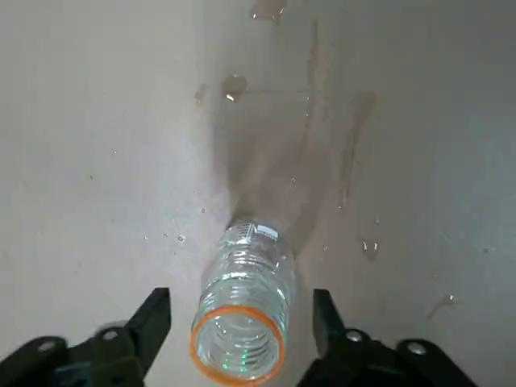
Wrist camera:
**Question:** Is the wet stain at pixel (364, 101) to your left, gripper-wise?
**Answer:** No

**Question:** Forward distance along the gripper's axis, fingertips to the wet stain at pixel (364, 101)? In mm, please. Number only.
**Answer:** 57

